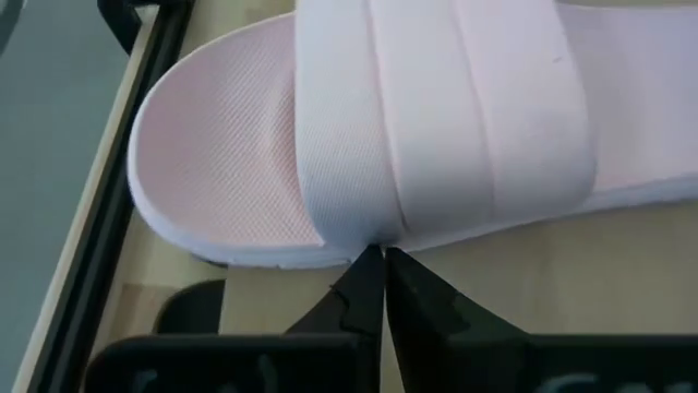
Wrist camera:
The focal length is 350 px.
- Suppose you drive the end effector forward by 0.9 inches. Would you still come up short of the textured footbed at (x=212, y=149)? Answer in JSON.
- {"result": true}
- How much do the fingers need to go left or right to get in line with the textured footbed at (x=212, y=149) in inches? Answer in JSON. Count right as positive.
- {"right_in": -2.8}
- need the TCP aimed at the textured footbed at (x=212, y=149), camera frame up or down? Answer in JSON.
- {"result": "up"}
